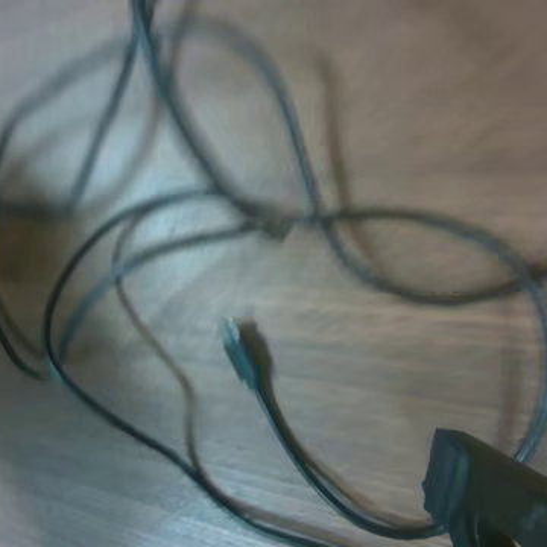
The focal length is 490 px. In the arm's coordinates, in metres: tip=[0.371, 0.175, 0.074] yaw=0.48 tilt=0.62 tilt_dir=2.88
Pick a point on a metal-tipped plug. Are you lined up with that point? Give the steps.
Metal-tipped plug: pixel (245, 344)
Where the gripper would land if lowered vertically: (319, 368)
Offset right in the picture ~ -0.028 m
Offset up in the picture ~ 0.007 m
Picture right, in the arm's axes = (cos(yaw), sin(yaw)) = (cos(0.48), sin(0.48)) = (0.887, 0.462)
Picture up, in the arm's axes = (-sin(yaw), cos(yaw)) = (-0.462, 0.887)
Move = offset right * picture right + offset up * picture up = -0.028 * (0.887, 0.462) + 0.007 * (-0.462, 0.887) = (-0.028, -0.007) m
Goal = tip + move = (0.371, 0.175) + (-0.028, -0.007) = (0.343, 0.168) m
Distance to move = sqrt((-0.028)**2 + (-0.007)**2) = 0.029 m
Lined up (within 0.02 m)? 0.029 >= 0.02, so no
